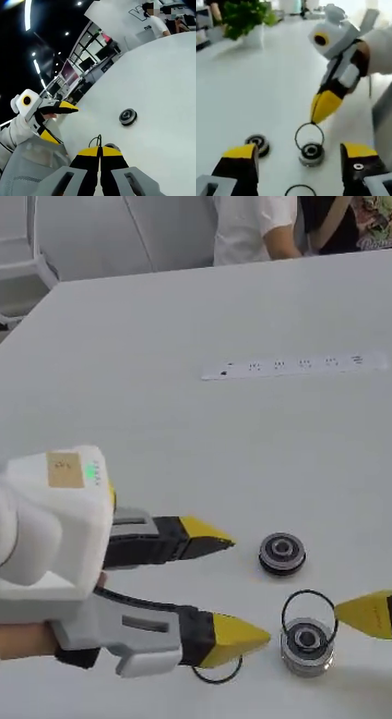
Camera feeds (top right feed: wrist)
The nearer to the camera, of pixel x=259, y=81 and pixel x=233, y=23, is pixel x=259, y=81.
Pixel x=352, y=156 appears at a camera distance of 3.4 inches.
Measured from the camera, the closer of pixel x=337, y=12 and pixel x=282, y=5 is pixel x=337, y=12.
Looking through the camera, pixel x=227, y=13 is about 24.5 inches away.
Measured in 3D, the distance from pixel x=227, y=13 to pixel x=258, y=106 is 24.7 inches.
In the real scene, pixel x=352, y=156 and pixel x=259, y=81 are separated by 15.4 inches, point to point.
